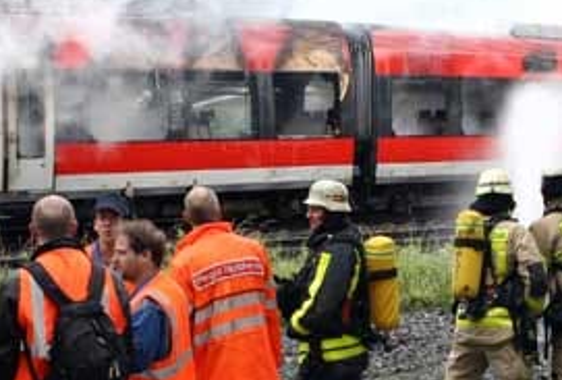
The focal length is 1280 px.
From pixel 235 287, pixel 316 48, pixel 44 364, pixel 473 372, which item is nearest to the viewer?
pixel 44 364

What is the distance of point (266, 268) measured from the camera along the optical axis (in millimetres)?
5954

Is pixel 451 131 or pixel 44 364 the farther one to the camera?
pixel 451 131

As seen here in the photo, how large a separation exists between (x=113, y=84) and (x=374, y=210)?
5066 millimetres

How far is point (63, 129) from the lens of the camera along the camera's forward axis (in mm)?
15820

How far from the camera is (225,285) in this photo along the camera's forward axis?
5777 mm

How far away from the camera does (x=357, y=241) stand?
20.7 ft

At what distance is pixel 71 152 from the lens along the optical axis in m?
15.9

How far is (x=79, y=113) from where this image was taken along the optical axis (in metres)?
16.0

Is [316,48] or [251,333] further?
[316,48]

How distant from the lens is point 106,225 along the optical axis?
624 cm

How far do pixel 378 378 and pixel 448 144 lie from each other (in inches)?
416

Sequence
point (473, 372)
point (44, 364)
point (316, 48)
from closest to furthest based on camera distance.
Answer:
point (44, 364)
point (473, 372)
point (316, 48)

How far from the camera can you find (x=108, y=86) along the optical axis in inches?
637

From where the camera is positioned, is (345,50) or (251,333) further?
(345,50)

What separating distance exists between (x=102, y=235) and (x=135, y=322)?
115 cm

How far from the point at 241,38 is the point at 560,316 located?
11.0m

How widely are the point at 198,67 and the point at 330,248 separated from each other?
1083 centimetres

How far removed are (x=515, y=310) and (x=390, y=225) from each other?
482 inches

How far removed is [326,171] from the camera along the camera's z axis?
18013 millimetres

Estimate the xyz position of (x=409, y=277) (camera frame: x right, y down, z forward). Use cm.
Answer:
(129, 87, 1281)

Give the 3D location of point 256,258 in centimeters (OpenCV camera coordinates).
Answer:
(-11, 31, 589)

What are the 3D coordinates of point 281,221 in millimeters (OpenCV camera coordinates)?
(1, 446, 18357)
